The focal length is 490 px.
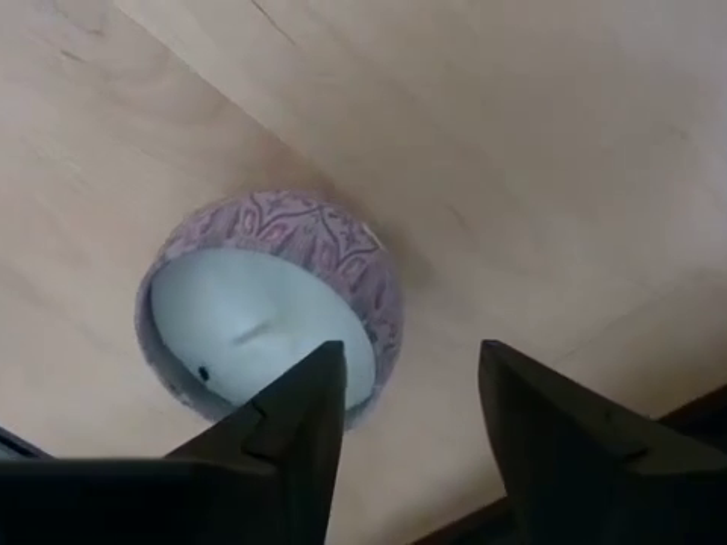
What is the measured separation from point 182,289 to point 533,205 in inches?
3.40

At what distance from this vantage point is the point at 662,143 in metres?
0.11

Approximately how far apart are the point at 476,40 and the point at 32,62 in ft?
0.36

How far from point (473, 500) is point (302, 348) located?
0.386ft

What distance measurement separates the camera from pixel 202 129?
0.411 feet

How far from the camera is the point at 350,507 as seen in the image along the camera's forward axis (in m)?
0.21

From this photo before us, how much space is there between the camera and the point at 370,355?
0.11 metres

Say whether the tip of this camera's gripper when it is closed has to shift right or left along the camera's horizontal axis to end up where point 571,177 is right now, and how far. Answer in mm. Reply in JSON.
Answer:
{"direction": "right", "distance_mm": 39}

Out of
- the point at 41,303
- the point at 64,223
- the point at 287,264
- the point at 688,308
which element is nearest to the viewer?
the point at 287,264

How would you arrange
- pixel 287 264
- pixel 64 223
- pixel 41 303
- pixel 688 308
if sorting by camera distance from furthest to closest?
1. pixel 41 303
2. pixel 64 223
3. pixel 688 308
4. pixel 287 264

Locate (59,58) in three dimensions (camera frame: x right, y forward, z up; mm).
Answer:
(-76, 121, 54)

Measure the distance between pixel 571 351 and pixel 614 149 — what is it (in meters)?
0.06

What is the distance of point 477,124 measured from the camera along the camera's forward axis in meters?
0.11

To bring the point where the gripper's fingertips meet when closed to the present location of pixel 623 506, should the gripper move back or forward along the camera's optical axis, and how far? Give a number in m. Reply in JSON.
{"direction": "back", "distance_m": 0.053}

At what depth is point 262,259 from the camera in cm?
10.4

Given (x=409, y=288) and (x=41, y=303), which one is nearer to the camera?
(x=409, y=288)

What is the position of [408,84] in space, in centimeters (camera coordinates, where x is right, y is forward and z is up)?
(1.0, 11.1, 4.3)

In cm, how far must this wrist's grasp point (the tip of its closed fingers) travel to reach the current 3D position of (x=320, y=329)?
2.1

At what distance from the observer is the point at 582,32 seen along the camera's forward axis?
10.0cm

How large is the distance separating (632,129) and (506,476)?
0.08m

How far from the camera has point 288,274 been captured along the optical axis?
0.10 meters

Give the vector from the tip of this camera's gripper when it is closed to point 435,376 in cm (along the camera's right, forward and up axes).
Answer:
(1.3, 4.9, -1.4)

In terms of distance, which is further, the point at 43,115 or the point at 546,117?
the point at 43,115

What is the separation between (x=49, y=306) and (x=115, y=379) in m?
0.04

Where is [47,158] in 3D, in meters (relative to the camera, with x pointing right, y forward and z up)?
(-0.090, 0.138, 0.032)

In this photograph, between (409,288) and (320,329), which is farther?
(409,288)

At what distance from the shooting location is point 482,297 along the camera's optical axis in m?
0.14
